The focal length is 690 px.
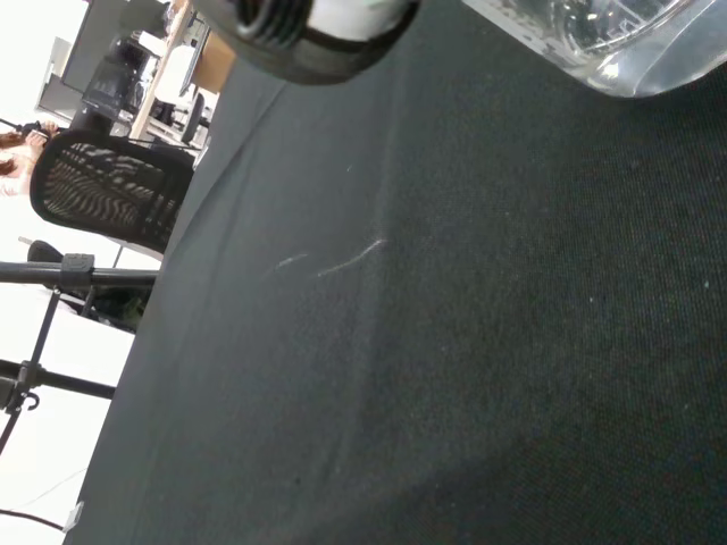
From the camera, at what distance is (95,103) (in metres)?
5.271

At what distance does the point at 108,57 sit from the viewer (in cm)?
542.0

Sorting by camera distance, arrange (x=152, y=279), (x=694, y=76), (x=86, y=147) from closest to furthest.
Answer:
(x=694, y=76) → (x=152, y=279) → (x=86, y=147)

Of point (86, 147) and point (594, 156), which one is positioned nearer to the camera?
point (594, 156)

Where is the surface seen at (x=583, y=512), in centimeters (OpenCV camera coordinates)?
(3.6, 3.9, 11.5)

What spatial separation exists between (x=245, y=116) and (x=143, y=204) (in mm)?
1587

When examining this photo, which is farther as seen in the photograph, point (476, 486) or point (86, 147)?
point (86, 147)

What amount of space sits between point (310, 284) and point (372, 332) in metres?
0.075

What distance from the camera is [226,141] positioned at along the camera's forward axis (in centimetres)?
67.0

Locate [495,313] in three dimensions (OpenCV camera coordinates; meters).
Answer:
(0.030, 0.009, 0.159)

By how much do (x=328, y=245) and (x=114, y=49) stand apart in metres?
5.812

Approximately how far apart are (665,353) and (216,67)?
2.517 m

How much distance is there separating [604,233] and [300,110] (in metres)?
0.322

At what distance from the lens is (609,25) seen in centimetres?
12.3

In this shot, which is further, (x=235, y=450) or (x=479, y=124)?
(x=235, y=450)

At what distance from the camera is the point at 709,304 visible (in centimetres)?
11.0

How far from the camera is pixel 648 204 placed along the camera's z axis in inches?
5.15

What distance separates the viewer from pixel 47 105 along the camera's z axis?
5.354 meters

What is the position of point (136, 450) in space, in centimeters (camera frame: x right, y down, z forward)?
(-14.8, 11.4, 45.1)

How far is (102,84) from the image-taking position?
5347 mm

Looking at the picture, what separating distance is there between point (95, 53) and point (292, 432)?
5.994 metres

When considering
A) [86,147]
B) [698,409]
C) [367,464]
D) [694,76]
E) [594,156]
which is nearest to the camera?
[698,409]

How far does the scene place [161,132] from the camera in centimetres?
508.7
